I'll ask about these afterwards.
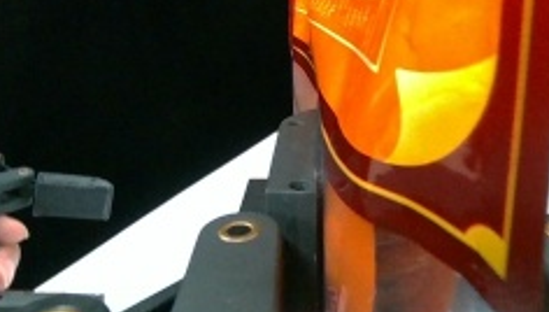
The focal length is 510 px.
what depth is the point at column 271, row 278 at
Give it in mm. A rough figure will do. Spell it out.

Sixty-eight millimetres.

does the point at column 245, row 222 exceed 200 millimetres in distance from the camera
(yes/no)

No.

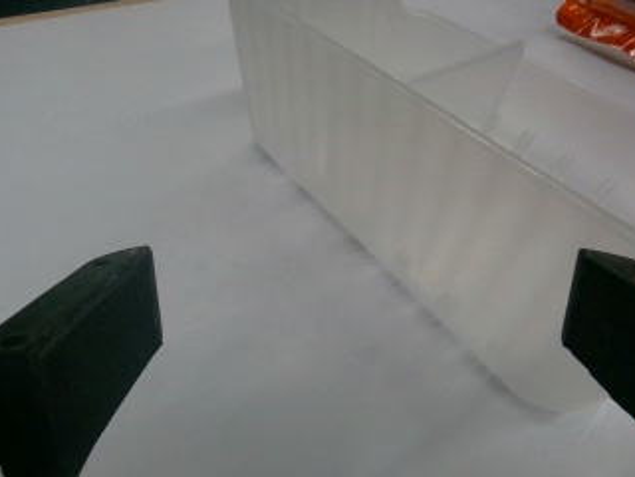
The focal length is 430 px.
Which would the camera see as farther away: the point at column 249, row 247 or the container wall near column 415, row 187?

The point at column 249, row 247.

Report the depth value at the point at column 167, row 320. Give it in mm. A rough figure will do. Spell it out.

One hundred seventy-four millimetres.

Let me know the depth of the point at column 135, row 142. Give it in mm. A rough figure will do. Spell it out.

Two hundred fifty millimetres.

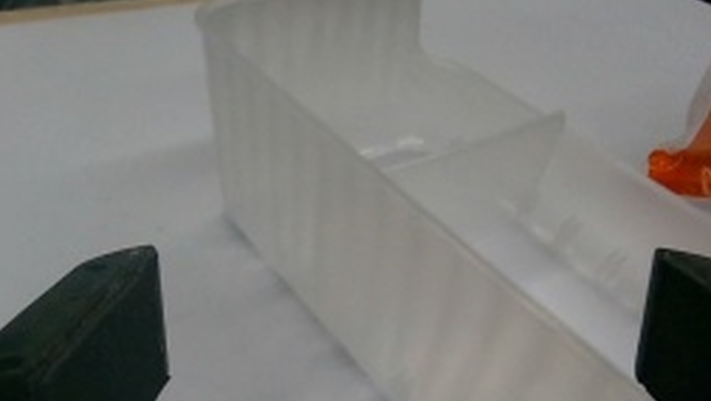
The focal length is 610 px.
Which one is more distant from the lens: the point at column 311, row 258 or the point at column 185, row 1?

The point at column 185, row 1.

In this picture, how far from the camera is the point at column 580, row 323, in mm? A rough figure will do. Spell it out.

Two hundred fifty-six millimetres.

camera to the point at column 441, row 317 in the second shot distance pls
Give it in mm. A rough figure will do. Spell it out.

One hundred seventy-eight millimetres.

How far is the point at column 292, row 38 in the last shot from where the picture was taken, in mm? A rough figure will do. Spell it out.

Two hundred seventy-two millimetres.

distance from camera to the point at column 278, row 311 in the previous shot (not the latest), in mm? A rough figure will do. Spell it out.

One hundred eighty-one millimetres.

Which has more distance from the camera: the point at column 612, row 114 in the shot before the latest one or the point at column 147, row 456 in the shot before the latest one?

The point at column 612, row 114 in the shot before the latest one.

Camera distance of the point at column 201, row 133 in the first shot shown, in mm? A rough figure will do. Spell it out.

One thousand two hundred twenty millimetres.

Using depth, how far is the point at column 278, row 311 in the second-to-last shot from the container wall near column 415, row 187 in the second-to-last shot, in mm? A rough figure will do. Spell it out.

Seventy-six millimetres.

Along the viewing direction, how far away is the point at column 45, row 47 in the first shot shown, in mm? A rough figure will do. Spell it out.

Nine hundred seventy-four millimetres.

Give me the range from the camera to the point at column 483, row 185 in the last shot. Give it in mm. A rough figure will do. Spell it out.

Two hundred sixty-eight millimetres.

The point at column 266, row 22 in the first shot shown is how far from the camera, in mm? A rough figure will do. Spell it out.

One thousand two hundred seventy-nine millimetres.

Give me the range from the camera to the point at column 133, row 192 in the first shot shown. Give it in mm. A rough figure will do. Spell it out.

One thousand one hundred forty millimetres.

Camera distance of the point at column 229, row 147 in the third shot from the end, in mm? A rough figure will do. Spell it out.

One thousand two hundred eighty-two millimetres.

